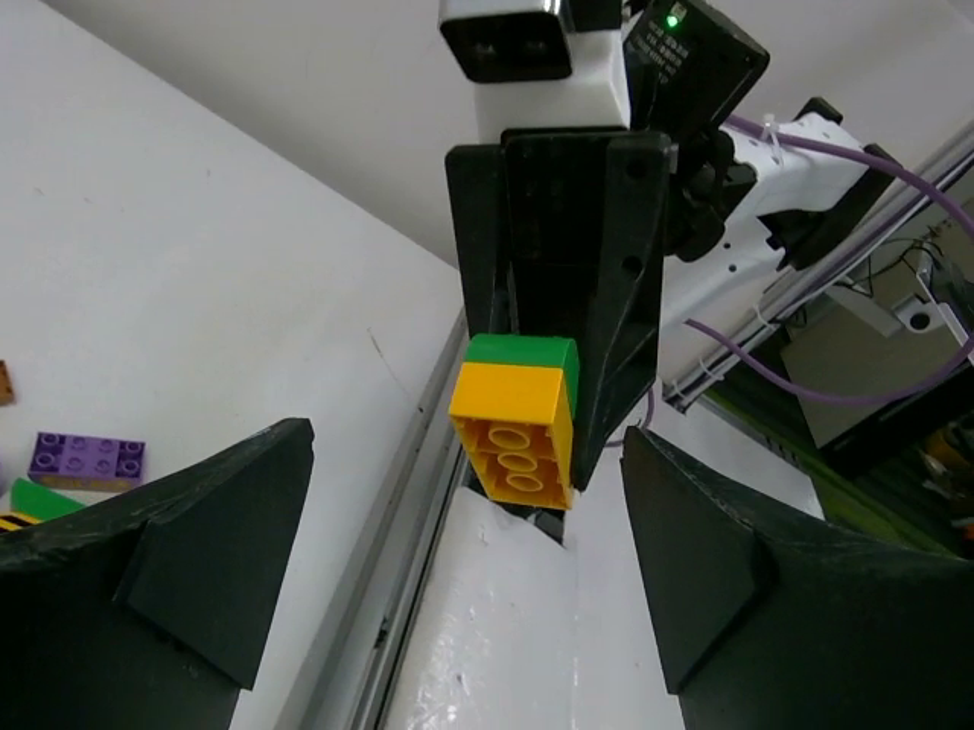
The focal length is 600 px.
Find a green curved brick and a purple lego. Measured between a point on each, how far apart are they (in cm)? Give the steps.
Green curved brick: at (489, 349), depth ~ 18.8 cm
Purple lego: at (66, 463), depth ~ 38.0 cm
Offset across the image ~ 27.9 cm
Depth offset = 38.0 - 18.8 = 19.2 cm
Distance = sqrt(offset across the image**2 + depth offset**2) = sqrt(27.9**2 + 19.2**2) = 33.9 cm
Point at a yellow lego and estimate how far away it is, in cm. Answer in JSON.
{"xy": [509, 409], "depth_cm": 17.1}
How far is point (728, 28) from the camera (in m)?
0.253
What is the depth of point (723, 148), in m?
0.327
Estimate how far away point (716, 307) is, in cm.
83.2
